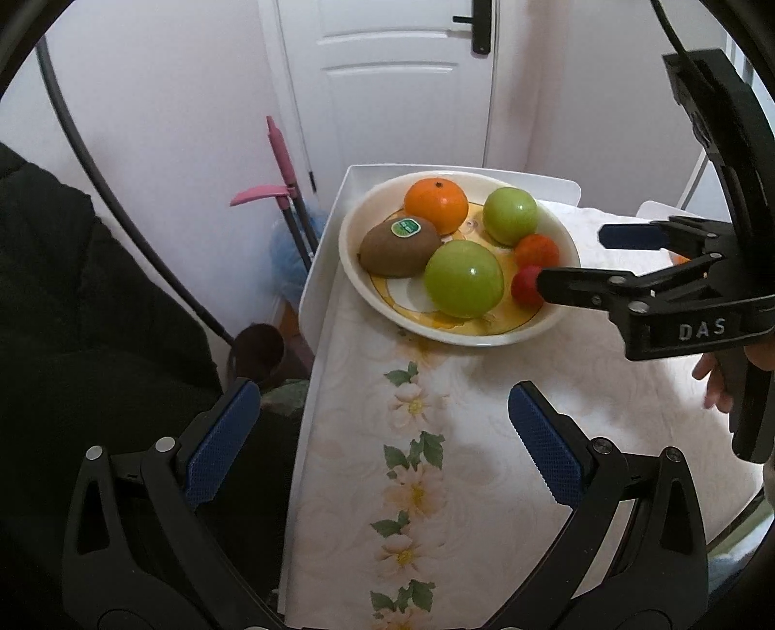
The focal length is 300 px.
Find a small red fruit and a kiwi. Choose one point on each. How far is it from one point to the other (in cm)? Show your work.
Small red fruit: at (523, 286), depth ≈ 19.9 cm
Kiwi: at (400, 247), depth ≈ 21.2 cm
Offset across the image ≈ 9.3 cm
Depth offset = 21.2 - 19.9 = 1.3 cm
Straight-line distance = √(offset across the image² + depth offset²) = √(9.3² + 1.3²) = 9.4 cm
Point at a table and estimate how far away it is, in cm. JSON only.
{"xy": [485, 436], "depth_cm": 16.6}
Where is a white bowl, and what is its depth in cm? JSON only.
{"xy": [351, 262], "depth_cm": 21.3}
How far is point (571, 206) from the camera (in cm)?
29.3
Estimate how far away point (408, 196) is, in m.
0.248
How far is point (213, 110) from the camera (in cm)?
59.0
